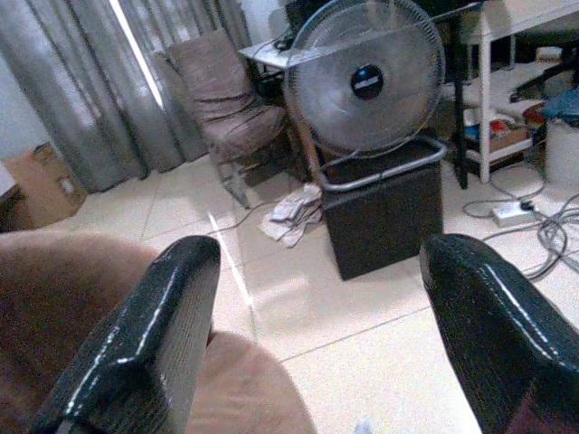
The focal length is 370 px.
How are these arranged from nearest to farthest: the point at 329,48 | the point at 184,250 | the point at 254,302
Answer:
the point at 184,250 → the point at 329,48 → the point at 254,302

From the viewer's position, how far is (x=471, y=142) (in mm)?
1413

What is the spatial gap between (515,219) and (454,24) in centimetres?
65.4

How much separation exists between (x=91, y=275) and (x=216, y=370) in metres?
0.26

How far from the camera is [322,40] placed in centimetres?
99.3

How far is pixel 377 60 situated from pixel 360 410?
88.3cm

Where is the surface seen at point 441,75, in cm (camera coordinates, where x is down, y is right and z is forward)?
(-39.0, 41.2, 100.7)

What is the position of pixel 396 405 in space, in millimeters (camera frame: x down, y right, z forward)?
(431, 240, 842)

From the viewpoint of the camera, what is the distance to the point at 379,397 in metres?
0.87

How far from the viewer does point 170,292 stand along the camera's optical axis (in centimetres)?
7.0

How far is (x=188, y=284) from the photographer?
0.08 meters

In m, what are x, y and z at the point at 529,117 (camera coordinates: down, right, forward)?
(-0.398, 0.951, 1.466)

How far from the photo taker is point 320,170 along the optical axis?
47.96 inches

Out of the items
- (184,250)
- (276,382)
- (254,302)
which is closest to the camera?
(184,250)

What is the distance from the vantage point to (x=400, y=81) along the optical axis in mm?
1006

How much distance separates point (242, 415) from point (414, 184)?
0.78 metres

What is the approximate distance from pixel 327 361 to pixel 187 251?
0.97 meters

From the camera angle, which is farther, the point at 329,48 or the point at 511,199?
the point at 511,199

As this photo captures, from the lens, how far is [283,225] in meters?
1.54

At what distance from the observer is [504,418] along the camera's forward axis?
6.7cm

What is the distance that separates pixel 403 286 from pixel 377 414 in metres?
0.39

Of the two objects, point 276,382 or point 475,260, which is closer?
point 475,260

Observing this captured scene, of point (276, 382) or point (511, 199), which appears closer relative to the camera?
point (276, 382)
